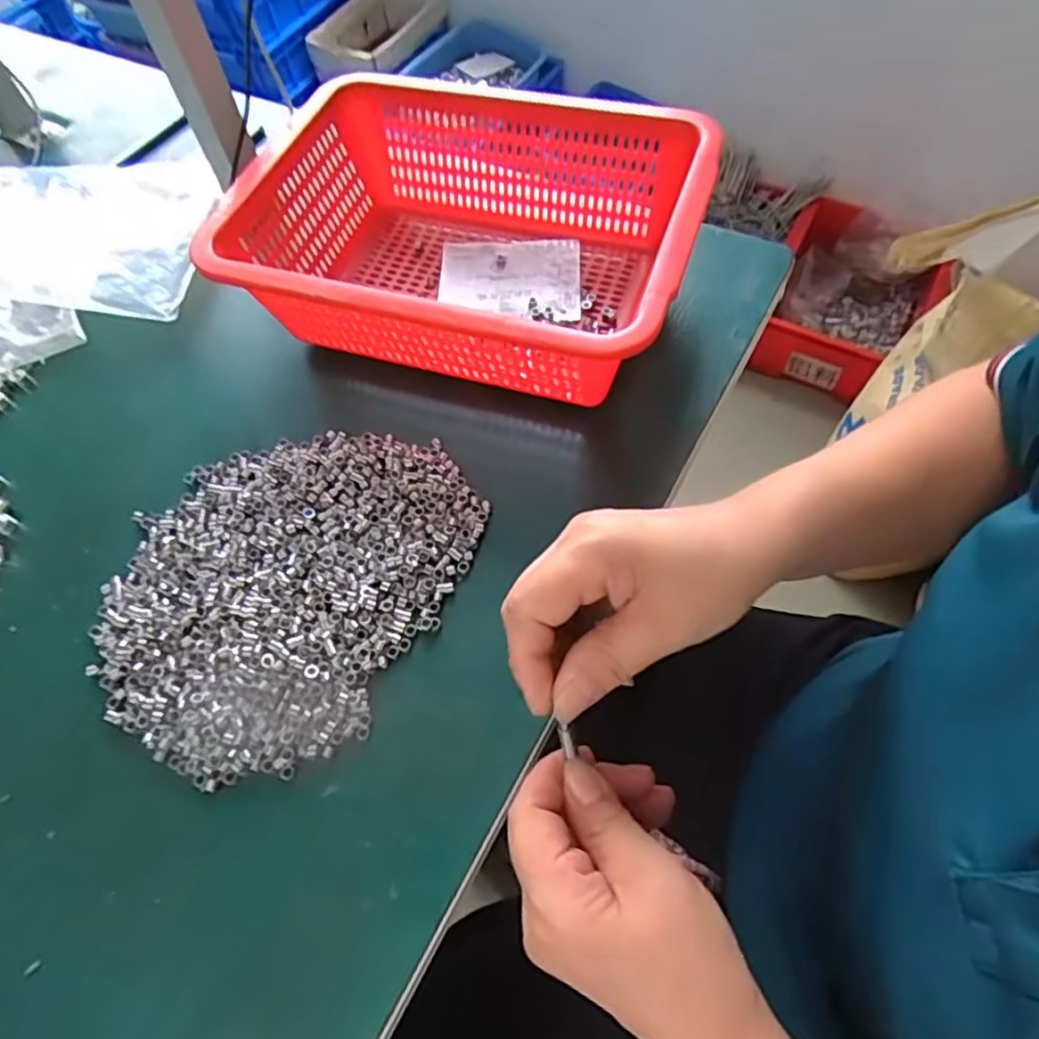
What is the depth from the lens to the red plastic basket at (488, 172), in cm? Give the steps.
Edge pixels: (236, 182), (683, 282)
Actual size across the line of sight ≈ 32.0 cm
Size in pixels = sqrt((683 - 236)^2 + (282 - 182)^2) = 458 px
Focal length ≈ 660 px
Distance from the camera = focal length * actual size / size in pixels = 660 * 32.0 / 458 = 46.1 cm
